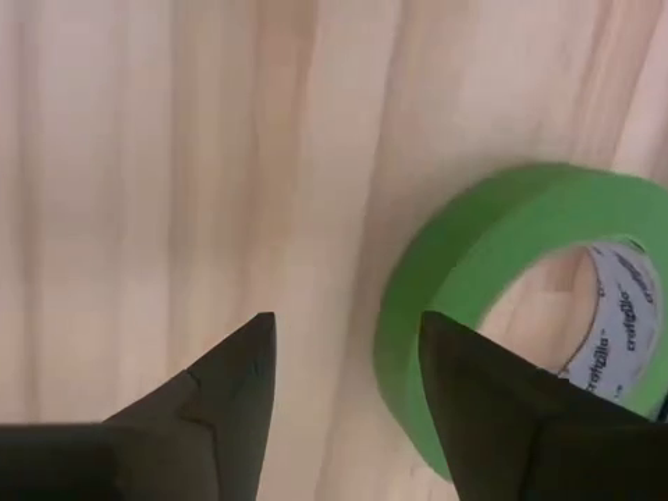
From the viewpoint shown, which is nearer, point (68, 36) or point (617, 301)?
point (68, 36)

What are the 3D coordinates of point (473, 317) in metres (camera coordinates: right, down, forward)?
(0.041, 0.020, 0.136)

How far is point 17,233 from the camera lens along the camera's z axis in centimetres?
10.8

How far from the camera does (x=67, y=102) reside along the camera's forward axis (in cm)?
10.3

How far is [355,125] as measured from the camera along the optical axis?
12.9 cm

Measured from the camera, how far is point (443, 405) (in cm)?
9.1

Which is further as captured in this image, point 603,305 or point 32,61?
point 603,305

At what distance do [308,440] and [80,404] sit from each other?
0.077 m

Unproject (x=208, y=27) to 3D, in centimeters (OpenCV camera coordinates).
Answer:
(-3.1, -5.5, 10.9)

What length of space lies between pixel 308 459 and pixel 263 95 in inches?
5.00

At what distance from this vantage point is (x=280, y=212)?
0.130 m

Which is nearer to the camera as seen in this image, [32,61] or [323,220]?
[32,61]

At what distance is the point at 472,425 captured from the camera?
80mm

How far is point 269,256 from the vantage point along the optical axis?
5.26 inches

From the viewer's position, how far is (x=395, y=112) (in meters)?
0.132

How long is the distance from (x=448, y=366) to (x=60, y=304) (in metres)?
0.101

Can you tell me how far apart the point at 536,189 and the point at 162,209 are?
0.105m

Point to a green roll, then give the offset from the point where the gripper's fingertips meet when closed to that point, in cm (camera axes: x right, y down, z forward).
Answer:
(536,313), offset (7.4, 0.5, 6.9)
